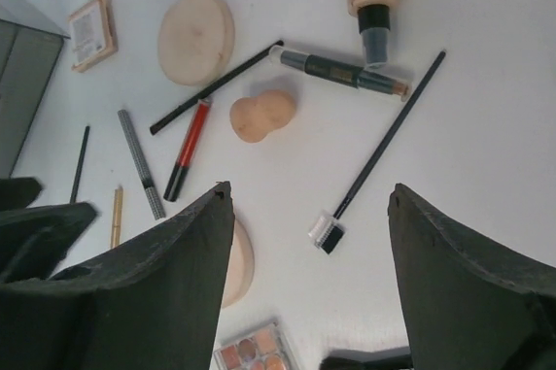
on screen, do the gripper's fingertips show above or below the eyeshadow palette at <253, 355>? above
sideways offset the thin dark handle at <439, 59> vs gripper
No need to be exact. right 9 cm
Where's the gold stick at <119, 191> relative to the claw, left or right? left
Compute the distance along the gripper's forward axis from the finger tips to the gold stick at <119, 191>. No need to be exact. 16 cm
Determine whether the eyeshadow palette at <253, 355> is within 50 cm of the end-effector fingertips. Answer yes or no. yes
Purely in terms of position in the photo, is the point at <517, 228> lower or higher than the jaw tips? lower
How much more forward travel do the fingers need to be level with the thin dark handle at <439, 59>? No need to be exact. 15 cm
